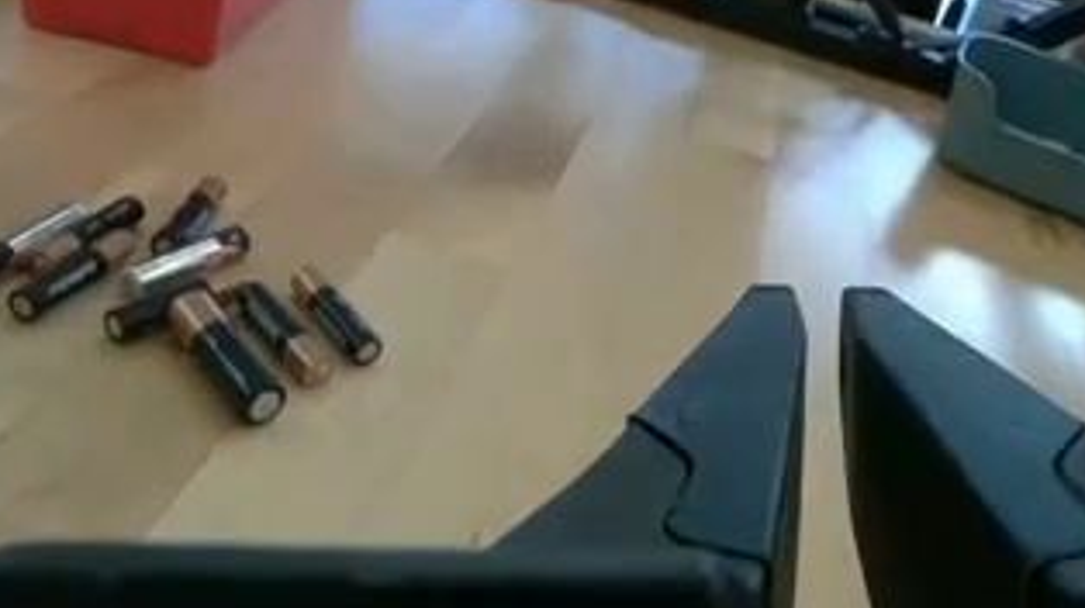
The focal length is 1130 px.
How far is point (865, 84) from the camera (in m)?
0.73
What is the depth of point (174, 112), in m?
0.46
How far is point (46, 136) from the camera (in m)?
0.42
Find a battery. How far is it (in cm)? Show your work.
Location: (98, 257)
Opposite edges: (11, 312), (132, 237)
Size in the image = √((132 - 11)² + (312 - 237)²) = 142 px
True size ≈ 4.6 cm
Distance = focal length × true size / size in the image = 1130 × 4.6 / 142 = 36.6 cm
